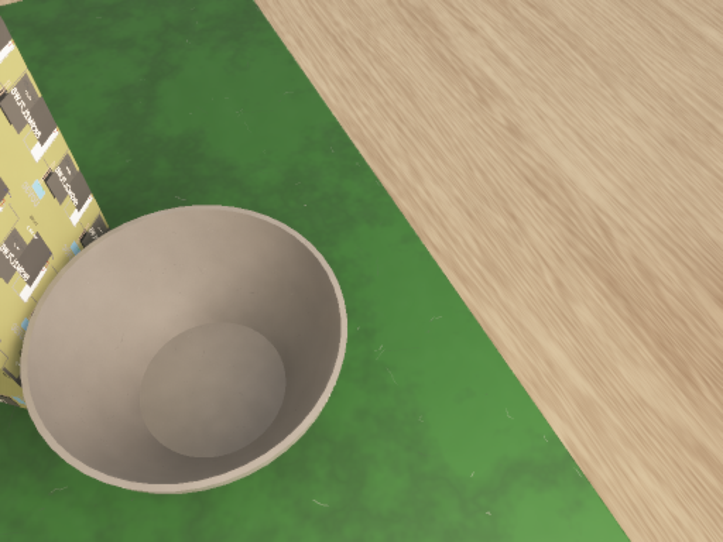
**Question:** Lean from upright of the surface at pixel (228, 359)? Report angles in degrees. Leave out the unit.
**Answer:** 90

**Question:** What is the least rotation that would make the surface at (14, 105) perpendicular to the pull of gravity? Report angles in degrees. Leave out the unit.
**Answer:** 90

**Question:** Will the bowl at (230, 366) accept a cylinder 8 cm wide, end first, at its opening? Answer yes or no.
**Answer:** yes

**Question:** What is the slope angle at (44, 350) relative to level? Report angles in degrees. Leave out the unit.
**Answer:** 76

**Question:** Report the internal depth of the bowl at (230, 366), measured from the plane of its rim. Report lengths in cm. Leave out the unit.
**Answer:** 8

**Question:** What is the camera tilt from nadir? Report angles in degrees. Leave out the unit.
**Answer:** 34

